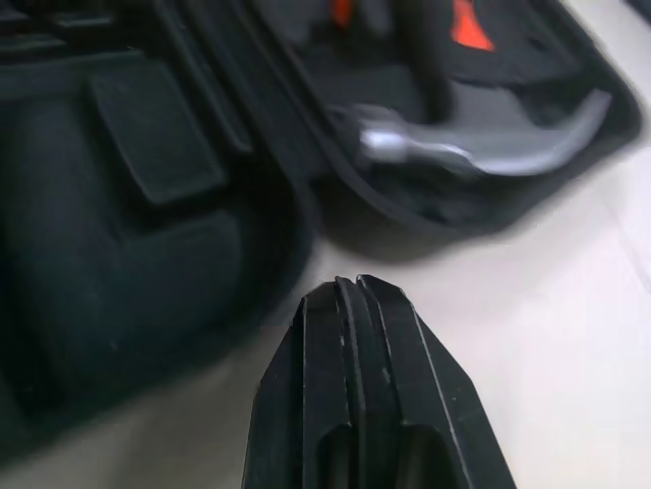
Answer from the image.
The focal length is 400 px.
The distance from the camera to the surface at x=536, y=206 is 12.2 cm.
Depth-wise, of the surface at x=284, y=370 and the hammer at x=487, y=139, the nearer is the surface at x=284, y=370.
Seen from the camera, the surface at x=276, y=168 lies at a depth of 10.2 cm.
The image puts the surface at x=178, y=249 at a depth of 9.9 cm.
